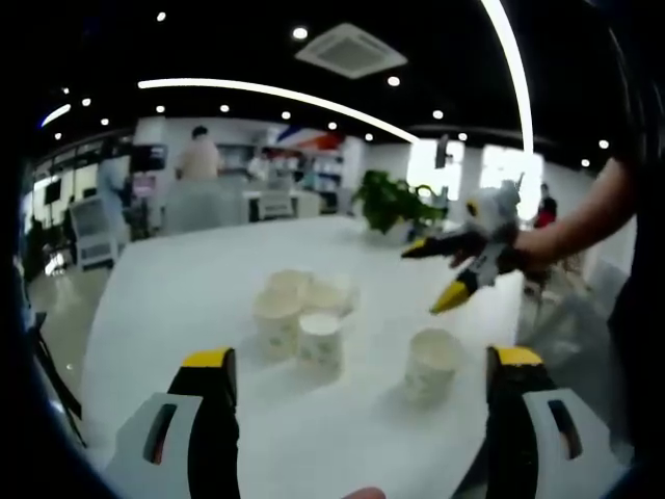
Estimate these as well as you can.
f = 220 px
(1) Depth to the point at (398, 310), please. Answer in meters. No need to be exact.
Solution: 0.45
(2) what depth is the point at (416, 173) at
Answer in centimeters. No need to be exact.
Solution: 555
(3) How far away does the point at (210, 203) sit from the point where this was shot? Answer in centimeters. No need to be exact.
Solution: 90
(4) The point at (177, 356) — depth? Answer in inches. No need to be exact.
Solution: 9
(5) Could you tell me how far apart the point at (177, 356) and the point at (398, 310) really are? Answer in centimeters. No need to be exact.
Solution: 43
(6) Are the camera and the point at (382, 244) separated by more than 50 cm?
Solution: yes
